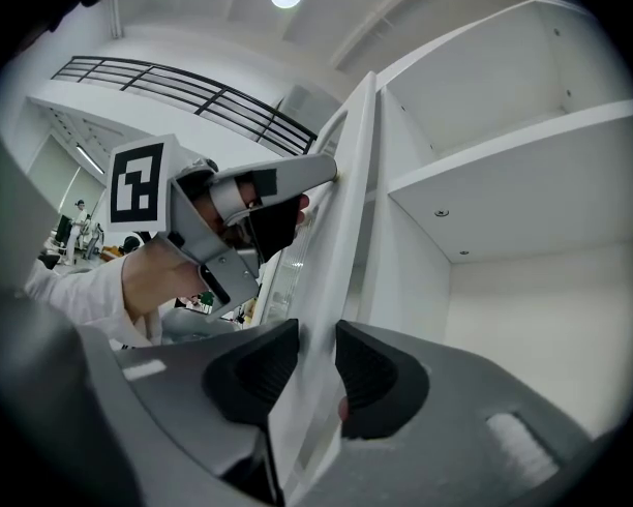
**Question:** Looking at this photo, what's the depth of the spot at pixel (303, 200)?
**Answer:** 14.4 cm

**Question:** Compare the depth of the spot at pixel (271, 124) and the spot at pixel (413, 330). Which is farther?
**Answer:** the spot at pixel (271, 124)

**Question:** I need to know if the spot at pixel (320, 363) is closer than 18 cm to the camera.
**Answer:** yes

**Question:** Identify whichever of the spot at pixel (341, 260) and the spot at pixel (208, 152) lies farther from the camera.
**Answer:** the spot at pixel (208, 152)

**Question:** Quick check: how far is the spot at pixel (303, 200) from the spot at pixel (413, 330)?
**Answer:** 18.7 cm

